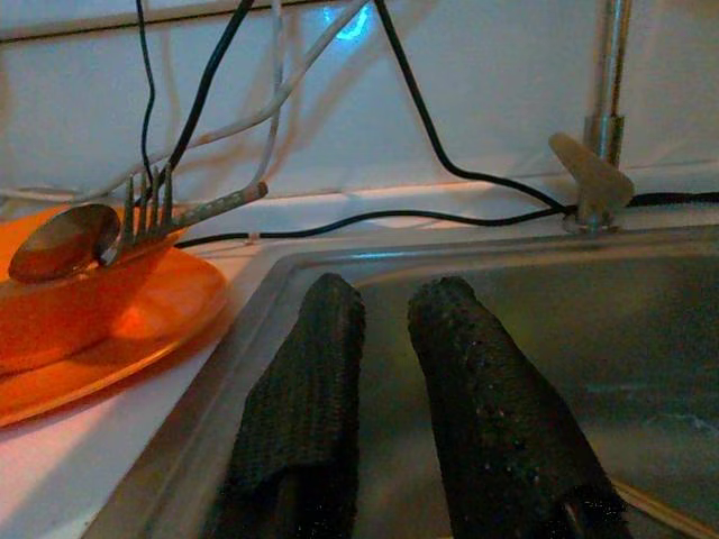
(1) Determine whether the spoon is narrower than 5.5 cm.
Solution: yes
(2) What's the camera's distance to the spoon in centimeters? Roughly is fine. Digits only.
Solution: 20
